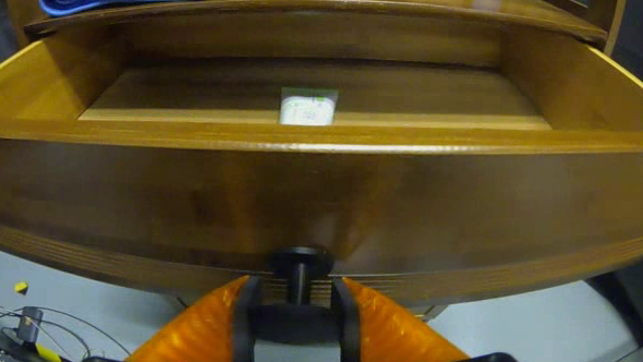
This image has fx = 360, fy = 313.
I'd like the distance from the camera to the small pale box @ 307,107.
I'd estimate 286 millimetres.

How much extra depth does the point at 299,52 have over the point at 211,253?
Depth difference is 239 millimetres.

I need to know which of the point at 587,76 and the point at 528,71 is farther from the camera.
The point at 528,71 lies farther out.

How far apart, point to point, are the point at 316,26 and the small pale box @ 307,107?
Looks like 154 millimetres.

Compute the depth of the point at 316,26 in camera coordinates.
Approximately 368 millimetres.

How far off is the point at 505,107 from whoever took this picture?
Somewhere near 334 millimetres.

